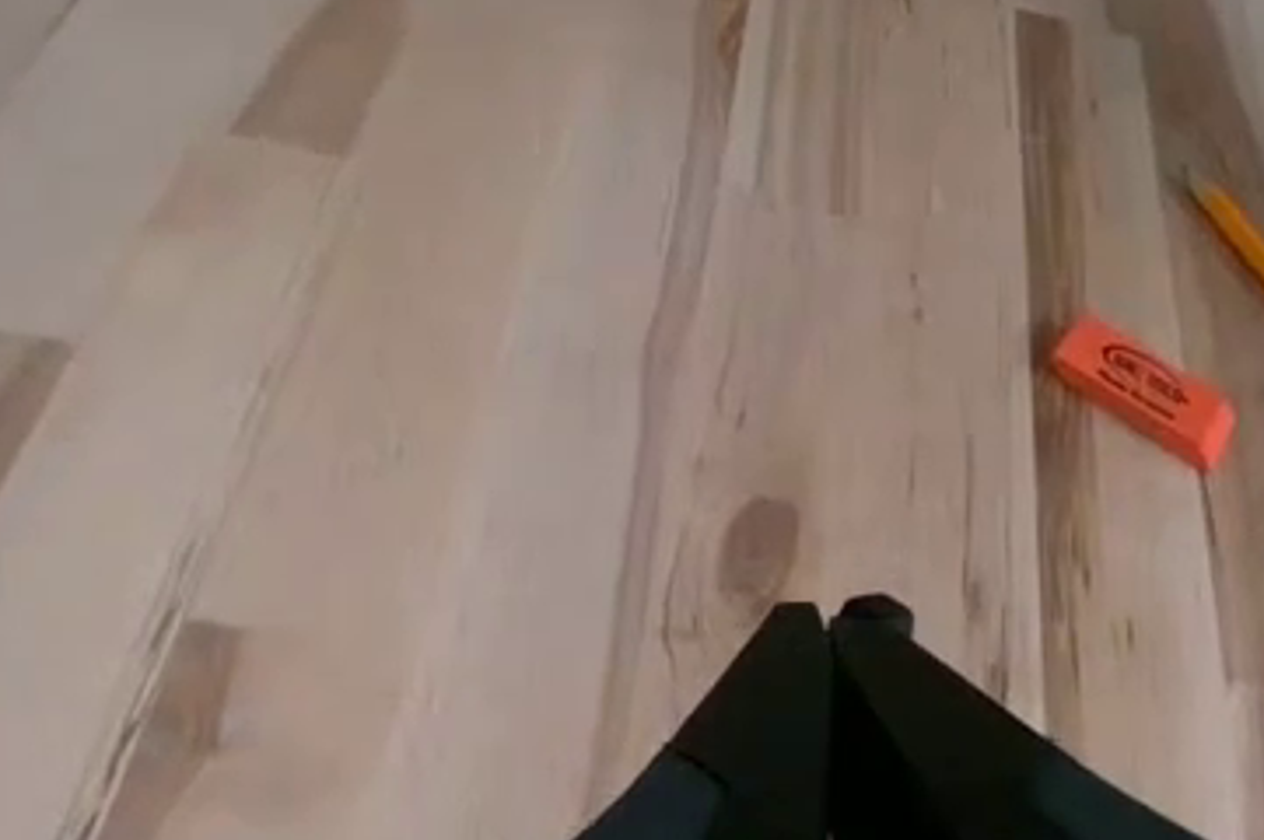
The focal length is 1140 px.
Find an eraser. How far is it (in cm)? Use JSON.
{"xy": [1164, 400], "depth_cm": 28.5}
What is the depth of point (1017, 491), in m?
0.270
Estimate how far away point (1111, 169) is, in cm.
33.9
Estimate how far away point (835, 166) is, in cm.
31.7
